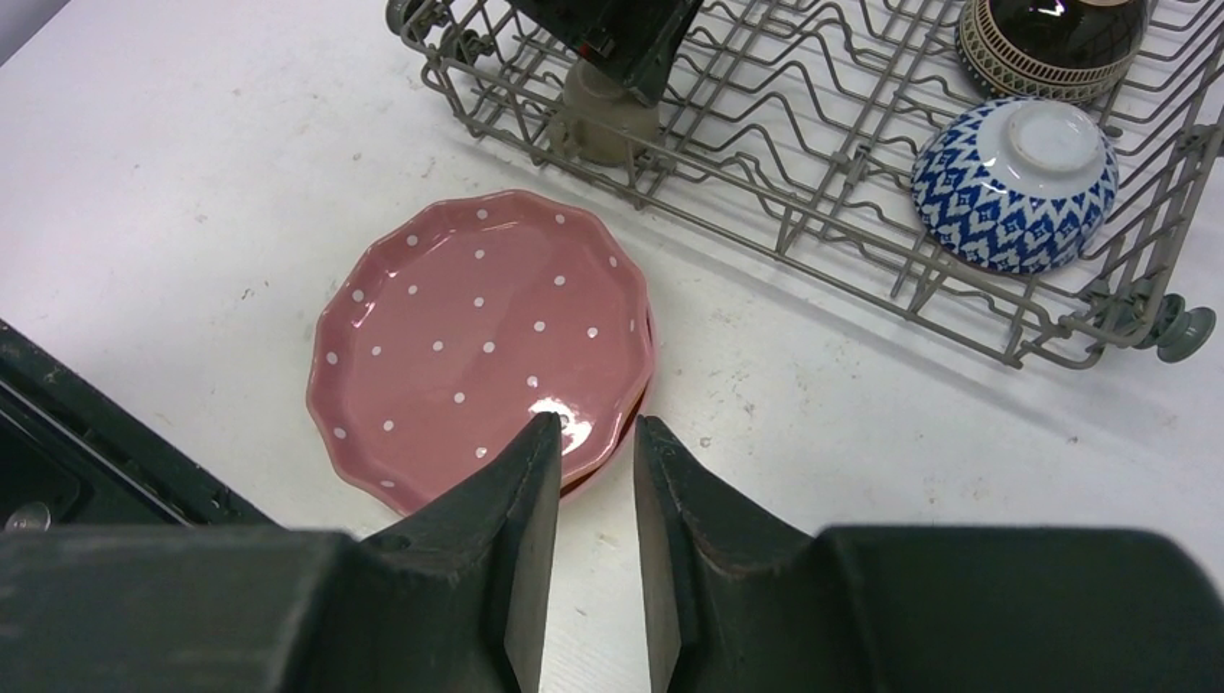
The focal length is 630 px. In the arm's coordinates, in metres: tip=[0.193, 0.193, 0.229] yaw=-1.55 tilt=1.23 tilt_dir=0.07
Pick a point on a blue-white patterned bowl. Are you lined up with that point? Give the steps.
Blue-white patterned bowl: pixel (1013, 179)
Going straight down, the gripper lands at: (646, 512)
Error right in the image ≈ 0.216 m
Error up in the image ≈ 0.177 m
Image right, in the arm's axes = (cos(yaw), sin(yaw)) = (cos(-1.55), sin(-1.55)) = (0.021, -1.000)
Image up, in the arm's axes = (-sin(yaw), cos(yaw)) = (1.000, 0.021)
Move = error right × image right + error up × image up = 0.216 × (0.021, -1.000) + 0.177 × (1.000, 0.021) = (0.182, -0.212) m
Target = tip + move = (0.193, 0.193) + (0.182, -0.212) = (0.375, -0.019) m
Length of the move = √(0.182² + (-0.212)²) = 0.279 m
Lined up (within 0.02 m)? 0.279 ≥ 0.02, so no
